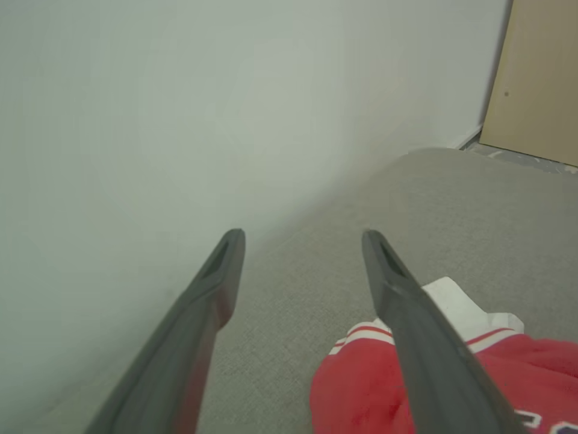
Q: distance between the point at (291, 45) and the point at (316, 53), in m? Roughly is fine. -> 0.06 metres
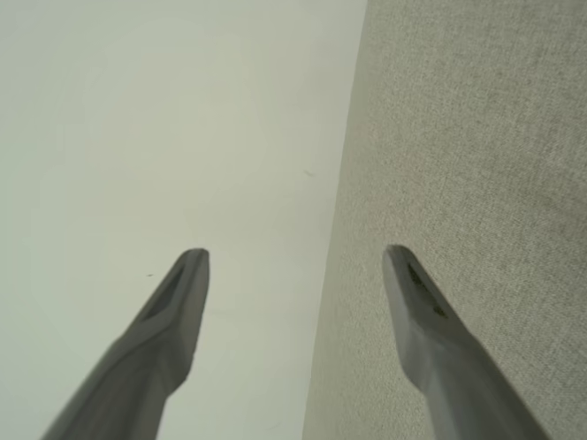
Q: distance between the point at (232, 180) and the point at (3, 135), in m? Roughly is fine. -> 0.32 metres
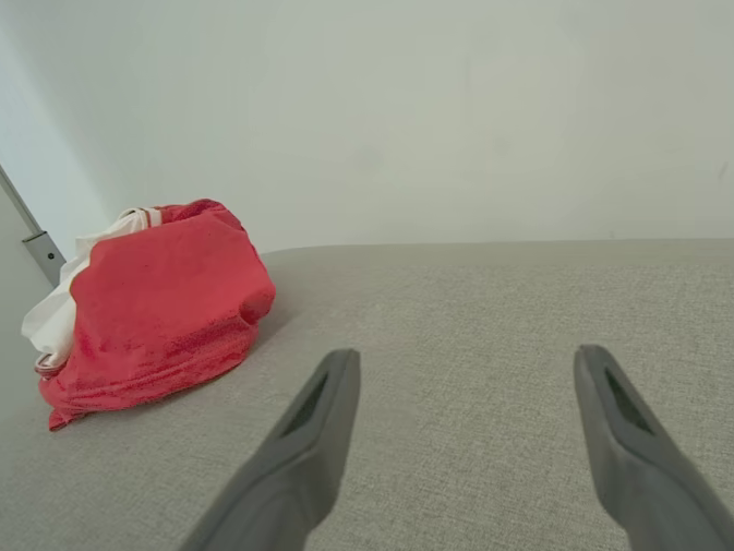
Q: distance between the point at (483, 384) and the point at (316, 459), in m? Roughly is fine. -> 0.22 metres
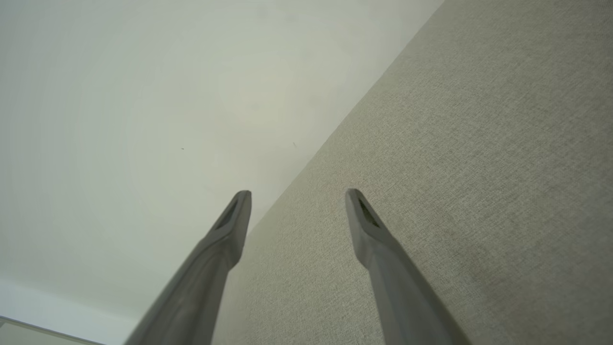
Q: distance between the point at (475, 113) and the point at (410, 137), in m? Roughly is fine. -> 0.06 metres
